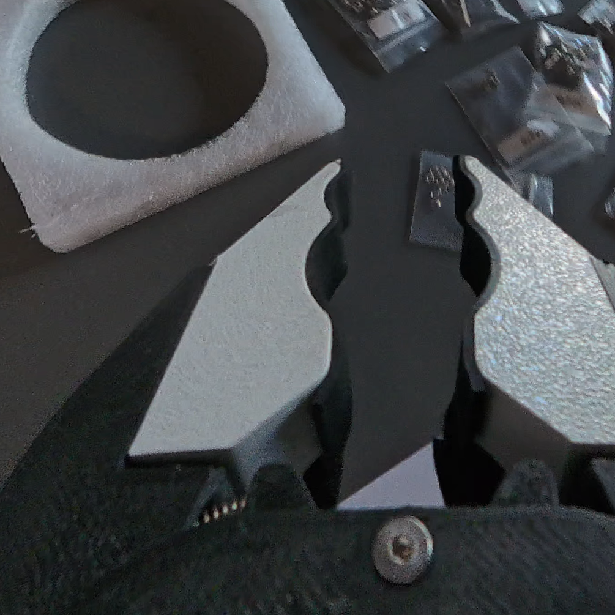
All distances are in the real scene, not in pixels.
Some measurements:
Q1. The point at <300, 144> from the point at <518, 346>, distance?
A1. 14.8 cm

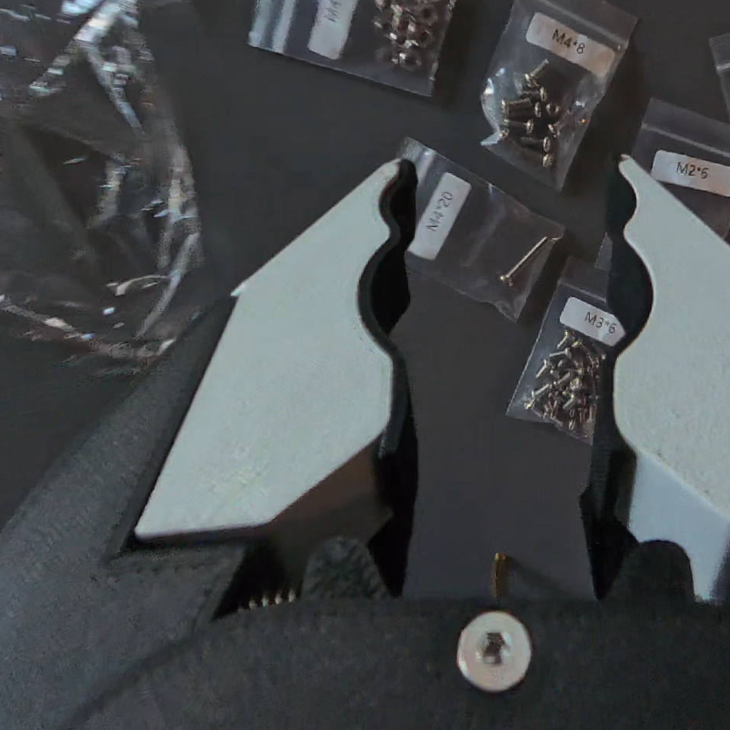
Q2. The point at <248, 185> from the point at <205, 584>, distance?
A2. 17.0 cm

